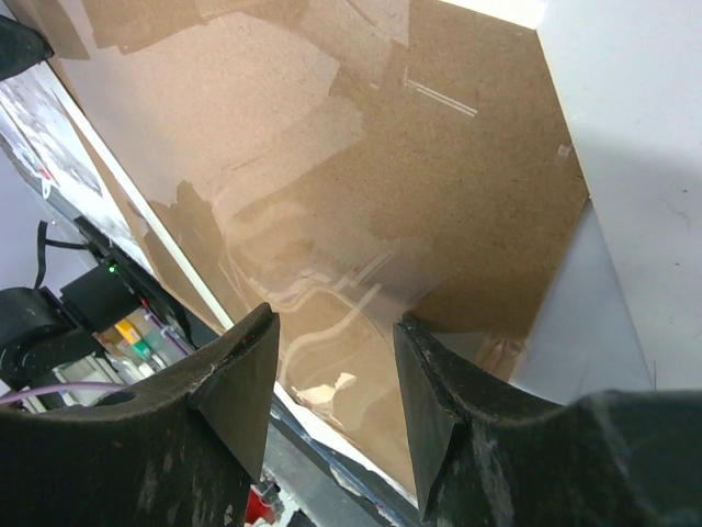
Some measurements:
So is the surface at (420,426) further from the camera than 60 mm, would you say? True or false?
true
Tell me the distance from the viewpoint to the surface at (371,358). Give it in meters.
I'd say 0.186 m.
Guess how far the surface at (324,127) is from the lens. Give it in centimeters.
Its depth is about 11.7 cm.
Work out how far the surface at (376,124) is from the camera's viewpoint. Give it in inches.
Around 4.1 in.
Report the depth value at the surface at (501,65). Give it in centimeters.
About 7.5 cm.
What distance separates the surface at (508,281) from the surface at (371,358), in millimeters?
Around 94 mm.
